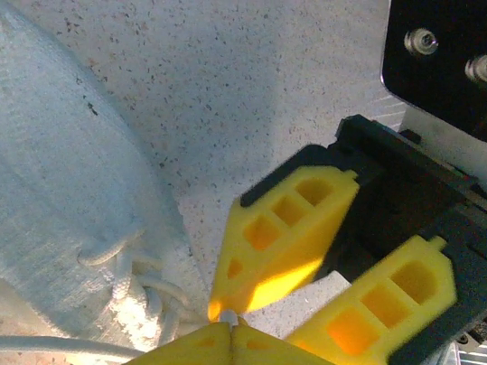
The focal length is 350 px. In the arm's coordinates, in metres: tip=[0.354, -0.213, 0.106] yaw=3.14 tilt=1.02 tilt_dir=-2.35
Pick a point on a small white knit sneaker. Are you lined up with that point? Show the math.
Small white knit sneaker: pixel (60, 226)
Spot straight below the gripper: (133, 328)
Offset right in the image ≈ -0.026 m
Offset up in the image ≈ 0.034 m
Image right, in the arm's axes = (cos(yaw), sin(yaw)) = (cos(3.14), sin(3.14)) = (-1.000, 0.002)
Image up, in the arm's axes = (-sin(yaw), cos(yaw)) = (-0.002, -1.000)
Move = offset right · image right + offset up · image up = -0.026 · (-1.000, 0.002) + 0.034 · (-0.002, -1.000) = (0.026, -0.034) m
Goal = tip + move = (0.354, -0.213) + (0.026, -0.034) = (0.380, -0.247) m
Distance to move = √(0.026² + (-0.034)²) = 0.043 m
Lined up (within 0.02 m)? 0.043 ≥ 0.02, so no
